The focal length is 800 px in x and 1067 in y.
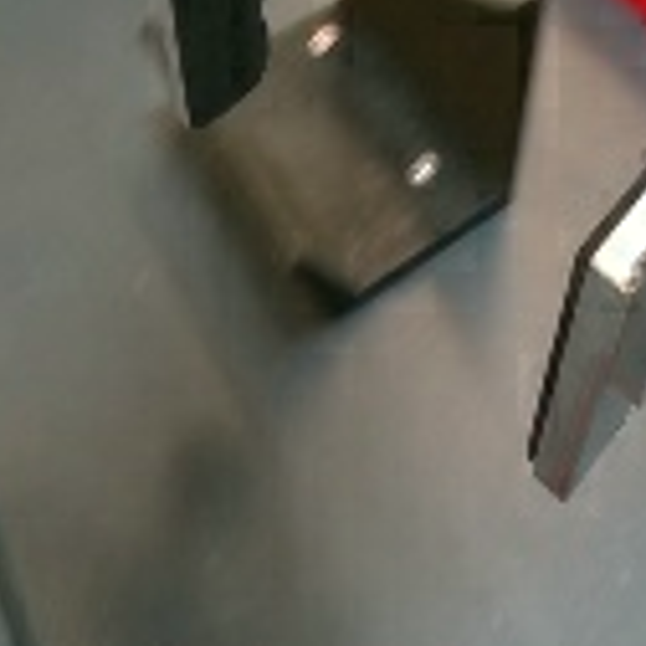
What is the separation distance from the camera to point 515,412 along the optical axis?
0.28 m

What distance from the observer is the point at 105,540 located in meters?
0.27

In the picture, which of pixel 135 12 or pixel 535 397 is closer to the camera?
pixel 535 397

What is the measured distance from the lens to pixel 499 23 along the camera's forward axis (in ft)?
0.96

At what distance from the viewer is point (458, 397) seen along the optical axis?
11.33 inches

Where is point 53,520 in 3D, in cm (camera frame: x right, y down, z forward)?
(-9.1, 5.0, 26.9)

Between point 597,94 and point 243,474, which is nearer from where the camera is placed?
point 243,474

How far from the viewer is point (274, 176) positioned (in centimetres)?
32.7

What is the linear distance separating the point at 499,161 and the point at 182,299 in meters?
0.13

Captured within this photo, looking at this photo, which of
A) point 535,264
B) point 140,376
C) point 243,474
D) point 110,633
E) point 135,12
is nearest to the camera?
point 110,633

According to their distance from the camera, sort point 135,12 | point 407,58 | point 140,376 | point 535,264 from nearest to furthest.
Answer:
1. point 140,376
2. point 535,264
3. point 407,58
4. point 135,12

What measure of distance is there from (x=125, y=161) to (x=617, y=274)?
0.912ft

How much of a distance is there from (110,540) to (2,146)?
16.1cm

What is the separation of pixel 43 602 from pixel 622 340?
0.21m

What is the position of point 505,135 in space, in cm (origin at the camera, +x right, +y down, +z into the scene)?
(7.0, -5.4, 31.1)

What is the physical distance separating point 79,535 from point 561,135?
23.4 cm

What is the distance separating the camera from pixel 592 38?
383 millimetres

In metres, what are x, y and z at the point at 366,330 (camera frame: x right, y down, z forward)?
(0.017, 0.002, 0.303)

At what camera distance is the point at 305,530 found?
0.866 feet

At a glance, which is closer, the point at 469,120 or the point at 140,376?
the point at 140,376

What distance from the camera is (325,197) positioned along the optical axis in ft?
1.07

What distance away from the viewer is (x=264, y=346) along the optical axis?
30.1 cm

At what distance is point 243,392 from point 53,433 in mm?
68
